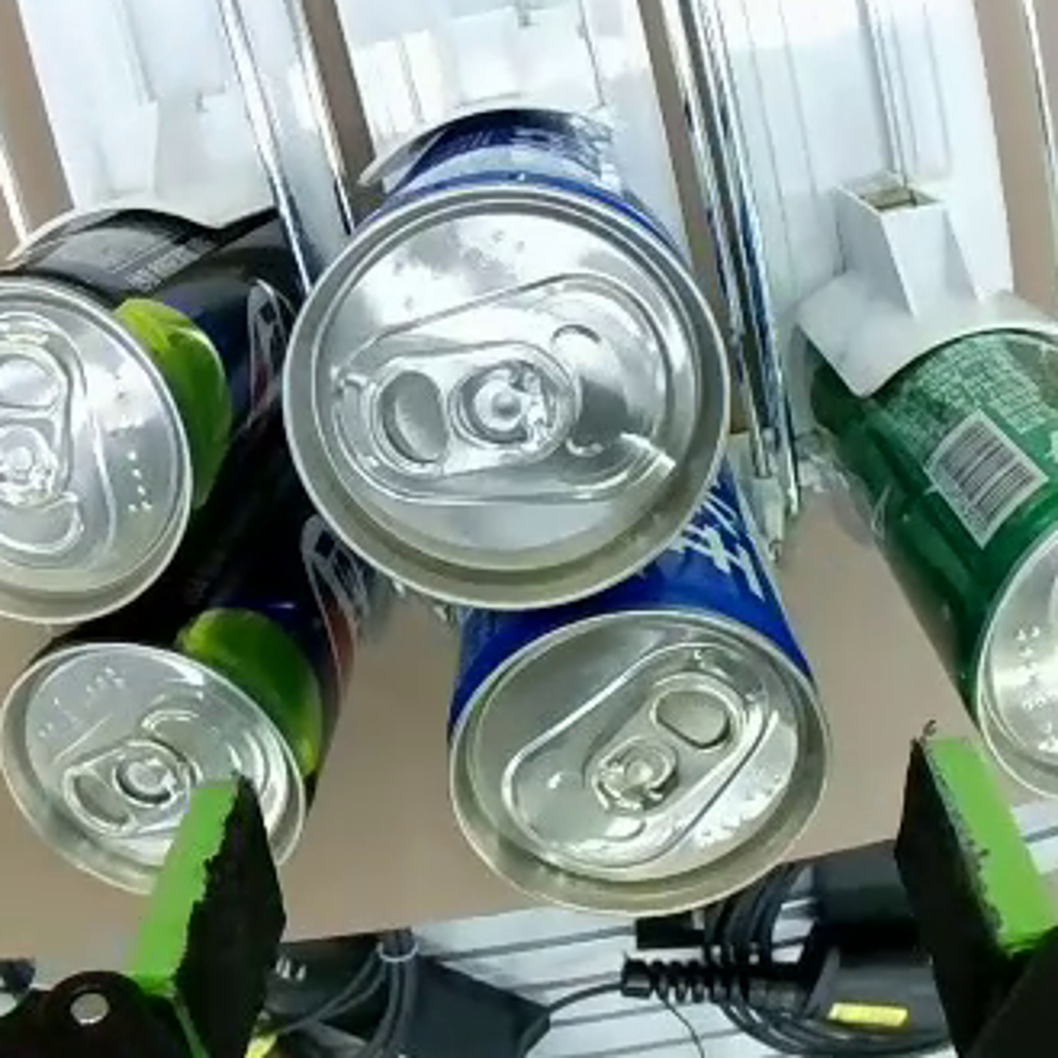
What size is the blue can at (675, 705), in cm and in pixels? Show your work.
Actual size ≈ 5.0 cm
Endpoints: (456, 806), (798, 650)
Size in the image = √((798 − 456)² + (806 − 650)²) = 376 px
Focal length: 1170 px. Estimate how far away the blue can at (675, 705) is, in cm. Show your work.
Depth = focal length × actual size / size in the image = 1170 × 5.0 / 376 = 15.6 cm
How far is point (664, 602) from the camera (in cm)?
14.3
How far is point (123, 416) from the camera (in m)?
0.154
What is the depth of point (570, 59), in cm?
24.1
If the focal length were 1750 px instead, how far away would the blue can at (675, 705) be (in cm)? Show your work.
Depth = focal length × actual size / size in the image = 1750 × 5.0 / 376 = 23.3 cm
